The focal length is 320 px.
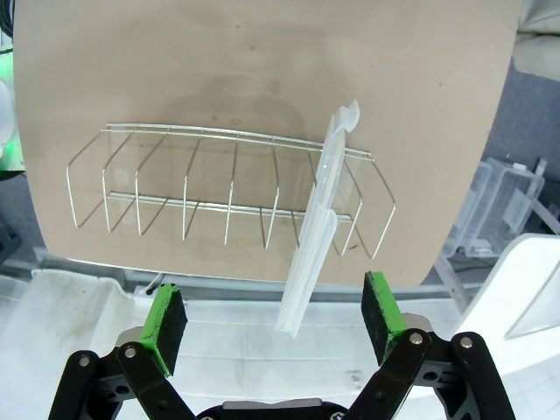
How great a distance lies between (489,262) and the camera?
1.713m

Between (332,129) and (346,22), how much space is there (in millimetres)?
141

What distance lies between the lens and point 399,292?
5.885 ft

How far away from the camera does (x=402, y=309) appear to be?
173.8 cm

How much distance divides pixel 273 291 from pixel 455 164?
1.460 m

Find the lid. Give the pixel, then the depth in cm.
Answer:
[318,237], 20.9 cm

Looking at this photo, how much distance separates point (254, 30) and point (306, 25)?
0.168 feet

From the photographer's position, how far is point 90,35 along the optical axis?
25.1cm

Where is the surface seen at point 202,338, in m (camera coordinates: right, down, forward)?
(-0.377, 0.593, 1.425)

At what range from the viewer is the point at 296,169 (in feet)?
1.155

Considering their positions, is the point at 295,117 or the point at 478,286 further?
the point at 478,286

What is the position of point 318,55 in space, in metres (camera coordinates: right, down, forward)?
(0.038, -0.158, 0.288)

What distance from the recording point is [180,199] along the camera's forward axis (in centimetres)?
36.4

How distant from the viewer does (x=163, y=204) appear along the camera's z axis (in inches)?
14.26

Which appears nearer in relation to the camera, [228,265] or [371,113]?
[371,113]

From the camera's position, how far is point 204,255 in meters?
0.412

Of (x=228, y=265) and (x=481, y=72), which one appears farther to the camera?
(x=228, y=265)

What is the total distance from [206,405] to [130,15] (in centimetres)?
131.9
